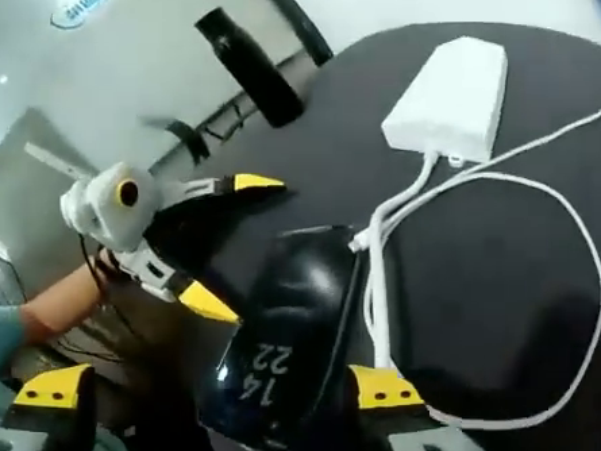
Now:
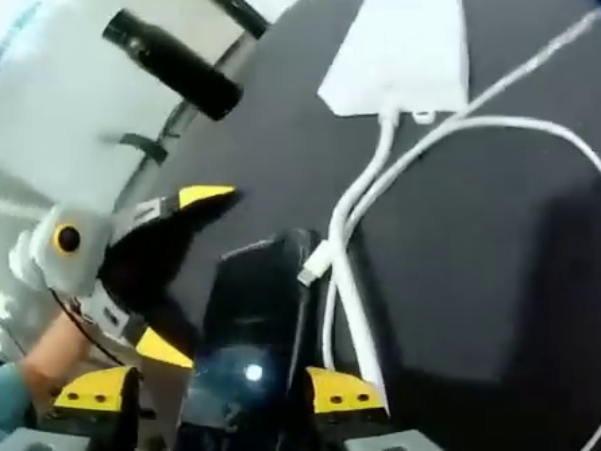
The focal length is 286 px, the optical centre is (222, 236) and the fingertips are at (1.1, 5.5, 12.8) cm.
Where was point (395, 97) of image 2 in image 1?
[437, 142]
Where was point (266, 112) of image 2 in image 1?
[326, 130]
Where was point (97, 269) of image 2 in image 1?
[145, 228]
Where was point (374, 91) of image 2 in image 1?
[423, 134]
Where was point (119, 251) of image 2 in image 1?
[166, 217]
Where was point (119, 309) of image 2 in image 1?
[165, 264]
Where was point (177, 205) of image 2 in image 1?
[232, 188]
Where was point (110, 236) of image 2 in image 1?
[159, 202]
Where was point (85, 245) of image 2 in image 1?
[141, 203]
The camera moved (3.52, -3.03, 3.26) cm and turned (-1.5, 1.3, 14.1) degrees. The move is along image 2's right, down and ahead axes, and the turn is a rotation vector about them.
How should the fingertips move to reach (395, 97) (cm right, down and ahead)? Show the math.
In image 1: (437, 142)
Lens distortion: too large to triangulate
Estimated depth ≈ 13.3 cm
Right of the camera ≈ 10.3 cm
Down from the camera ≈ -8.2 cm
From the fingertips = (right, down, depth) − fingertips = (10.3, -8.2, 13.3) − (1.1, 5.5, 12.8) = (9.2, -13.7, 0.5) cm
Between the fingers? no
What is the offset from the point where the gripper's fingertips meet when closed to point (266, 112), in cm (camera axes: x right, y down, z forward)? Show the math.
In image 1: (326, 130)
Lens distortion: too large to triangulate
Estimated depth ≈ 28.5 cm
Right of the camera ≈ 4.8 cm
Down from the camera ≈ -13.3 cm
From the fingertips = (right, down, depth) − fingertips = (4.8, -13.3, 28.5) − (1.1, 5.5, 12.8) = (3.7, -18.8, 15.7) cm
Between the fingers? no
